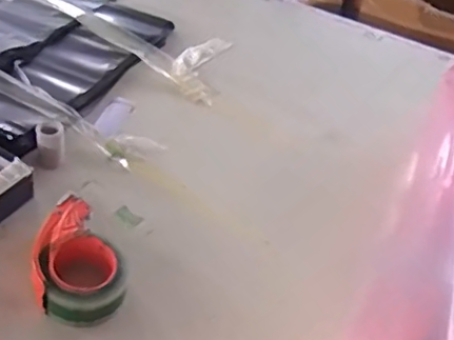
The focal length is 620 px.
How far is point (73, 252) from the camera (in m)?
0.756
